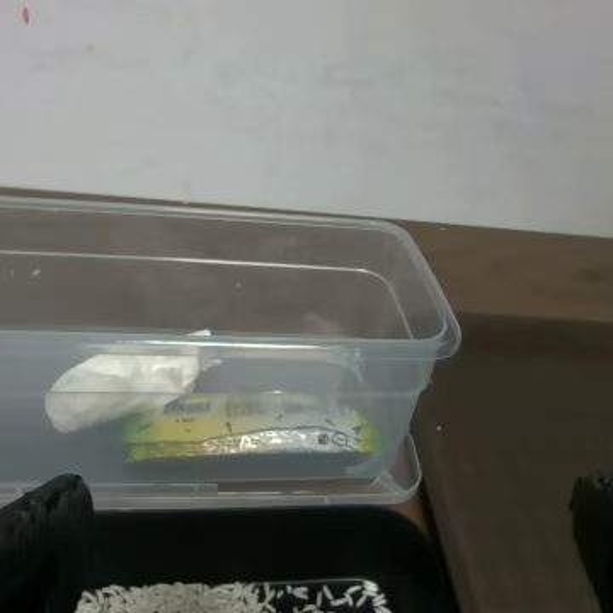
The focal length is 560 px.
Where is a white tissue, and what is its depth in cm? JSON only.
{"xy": [116, 385], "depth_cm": 24.5}
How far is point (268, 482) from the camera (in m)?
0.291
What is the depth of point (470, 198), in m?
0.619
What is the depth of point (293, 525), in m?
0.271
